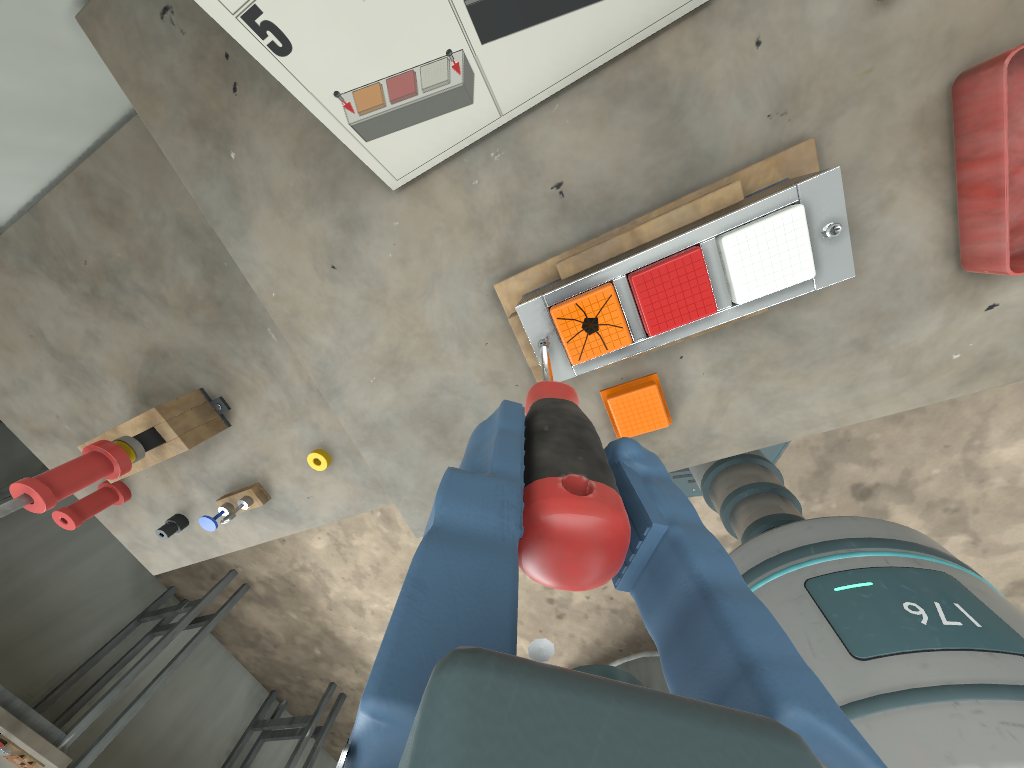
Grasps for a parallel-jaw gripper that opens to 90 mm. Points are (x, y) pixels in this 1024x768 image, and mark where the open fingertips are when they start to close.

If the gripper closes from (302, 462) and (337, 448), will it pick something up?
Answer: Yes

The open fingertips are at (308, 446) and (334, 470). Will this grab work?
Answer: Yes

